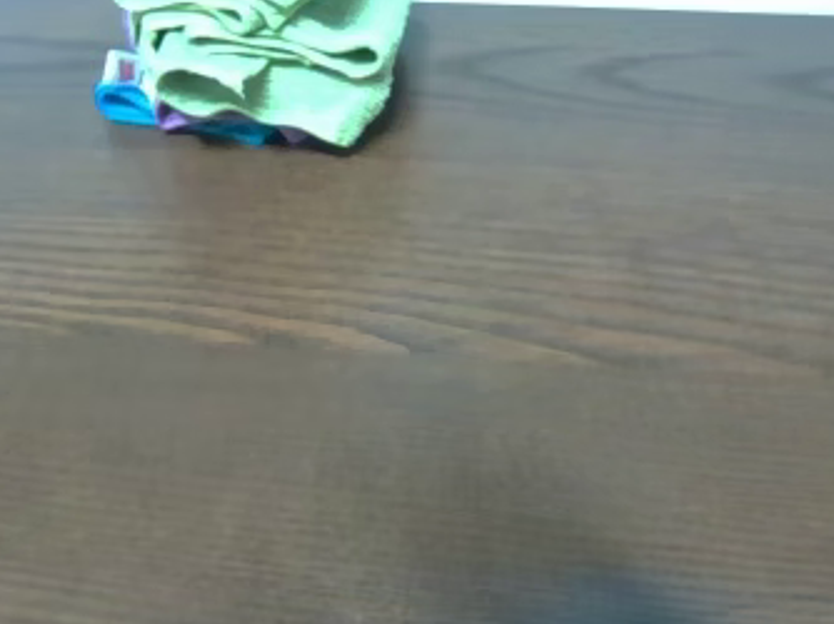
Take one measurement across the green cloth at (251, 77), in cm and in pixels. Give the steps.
Actual size: about 12.2 cm
Edges: (156, 100), (397, 44)
Size in the image = sqrt((397 - 156)^2 + (100 - 44)^2) = 247 px
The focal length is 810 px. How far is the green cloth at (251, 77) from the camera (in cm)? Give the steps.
Depth = focal length * actual size / size in the image = 810 * 12.2 / 247 = 40.0 cm
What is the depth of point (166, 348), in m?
0.324
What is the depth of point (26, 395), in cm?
30.6
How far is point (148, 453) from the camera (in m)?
0.286
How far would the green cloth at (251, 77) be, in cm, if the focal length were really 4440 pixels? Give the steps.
Depth = focal length * actual size / size in the image = 4440 * 12.2 / 247 = 219.3 cm
